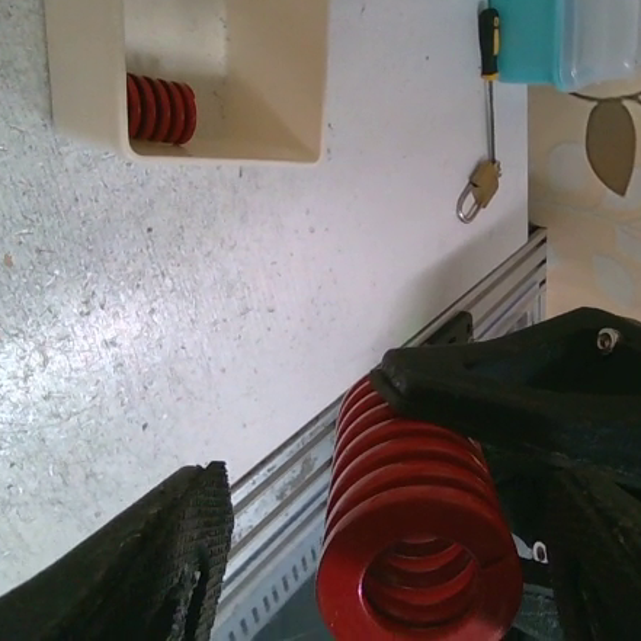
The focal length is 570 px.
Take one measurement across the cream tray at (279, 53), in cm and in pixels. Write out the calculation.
Real span ≈ 12.2 cm
Edges: (47, 53), (326, 53)
Span in pixels = 326 - 47 = 279 px
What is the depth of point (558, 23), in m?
0.484
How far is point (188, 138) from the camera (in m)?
0.275
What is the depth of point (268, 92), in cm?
29.9
